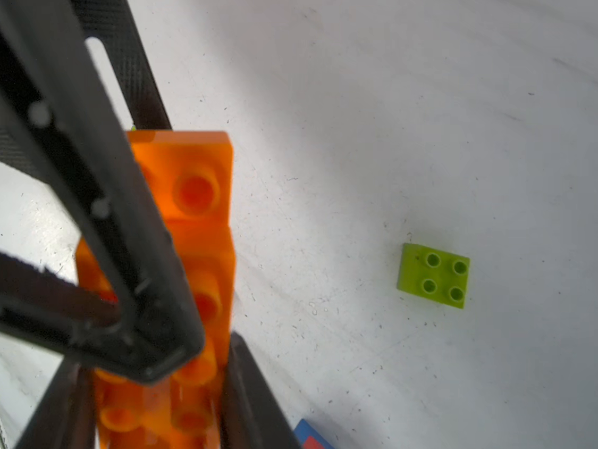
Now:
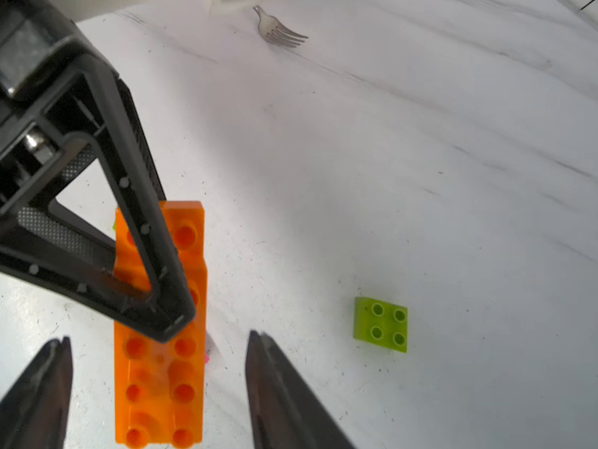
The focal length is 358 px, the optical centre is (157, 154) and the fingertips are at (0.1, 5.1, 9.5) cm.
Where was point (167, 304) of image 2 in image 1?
[153, 330]
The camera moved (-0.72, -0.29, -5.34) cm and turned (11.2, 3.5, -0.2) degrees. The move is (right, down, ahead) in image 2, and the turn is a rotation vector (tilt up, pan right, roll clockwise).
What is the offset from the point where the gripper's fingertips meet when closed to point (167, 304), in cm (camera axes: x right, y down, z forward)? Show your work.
Match in image 1: (153, 330)
Lens distortion: small
Corrected for the turn = (153, 330) rotated by (-11.2, -3.5, 0.2) degrees = (128, 428)
Disparity in y = 428 − 304 = 124 px
Pixels from centre = 428 − 154 = 274 px
Depth = (focal length × move down − pixels from centre × move ahead) / disparity = (358 × (-0.29) − 274 × (-5.34)) / 124 = (-103.82 − (-1463.16)) / 124 = 1359.34 / 124 = 11.0 cm
Right of the camera ≈ 0.3 cm
Down from the camera ≈ 4.3 cm
Offset = (right, down, depth) − fingertips = (0.3, 4.3, 11.0) − (0.1, 5.1, 9.5) = (0.2, -0.8, 1.5) cm
Would the fingertips close on that exact spot? no
